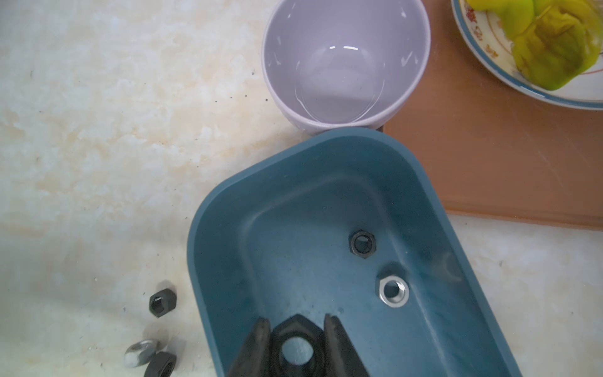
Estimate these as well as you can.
Which one is farther, camera-wise: point (412, 164) or the storage box at pixel (294, 268)? storage box at pixel (294, 268)
depth check: point (181, 360) vs the black nut at pixel (283, 330), which is farther point (181, 360)
If you measured from the camera, would point (303, 290) or point (75, 102) be closer? point (303, 290)
I'd like the distance from the camera to point (355, 277). In cm, please. 18.6
Give the depth of point (502, 142) relative to the camera. In cm, please. 18.1
What distance is there between the black nut at pixel (283, 330) and the storage box at pixel (294, 268) in cm? 10.8
Tell me the distance from the camera to point (53, 207). In cm, please. 24.0
Between point (181, 360) and point (502, 142), how far is it in cm? 34.6
